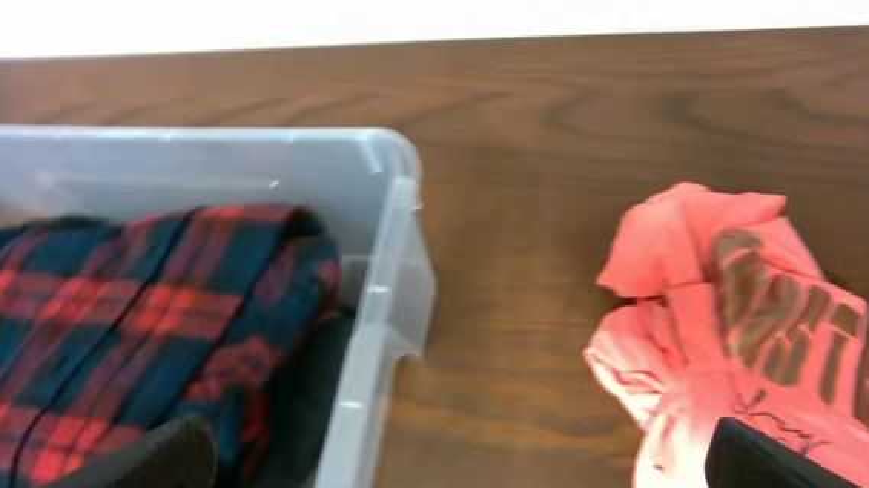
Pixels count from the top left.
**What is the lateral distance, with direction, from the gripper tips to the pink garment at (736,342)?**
Around 5.8in to the right.

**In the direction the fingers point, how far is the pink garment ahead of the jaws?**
Close to 6.2in.

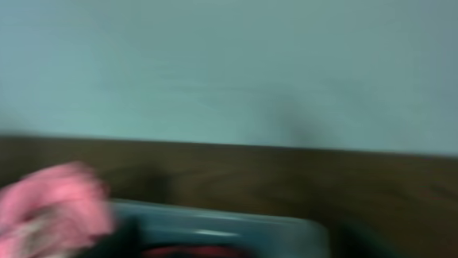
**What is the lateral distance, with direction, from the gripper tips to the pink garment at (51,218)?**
Around 8.1in to the left.

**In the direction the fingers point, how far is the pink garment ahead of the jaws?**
Close to 5.6in.

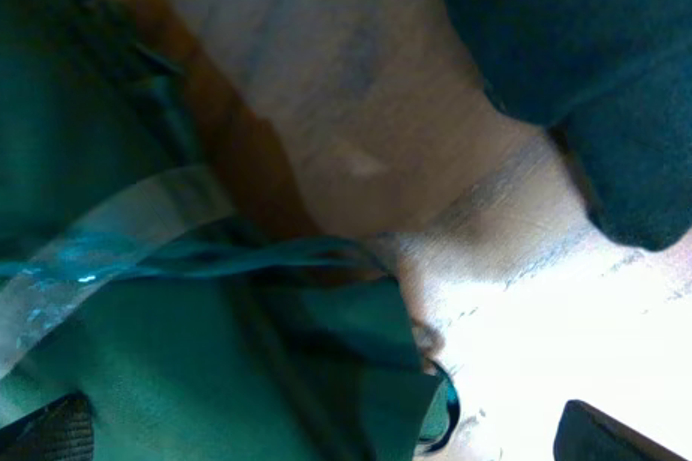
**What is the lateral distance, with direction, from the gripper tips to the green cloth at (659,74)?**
Around 2.4in to the right.

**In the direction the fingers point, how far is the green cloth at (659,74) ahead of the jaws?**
Close to 0.8in.

